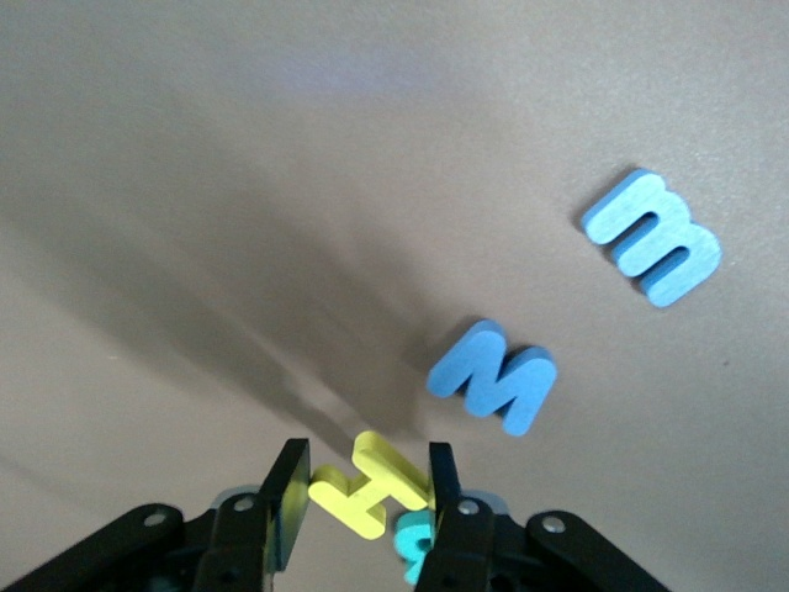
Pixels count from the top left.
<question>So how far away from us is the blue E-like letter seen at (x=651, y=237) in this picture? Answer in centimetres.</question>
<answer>13.4</answer>
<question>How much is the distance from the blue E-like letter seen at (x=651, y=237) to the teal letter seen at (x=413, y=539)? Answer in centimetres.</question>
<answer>14.4</answer>
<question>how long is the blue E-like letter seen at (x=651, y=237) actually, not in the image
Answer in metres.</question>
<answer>0.038</answer>
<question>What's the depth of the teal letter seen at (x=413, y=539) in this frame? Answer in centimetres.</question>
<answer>19.2</answer>
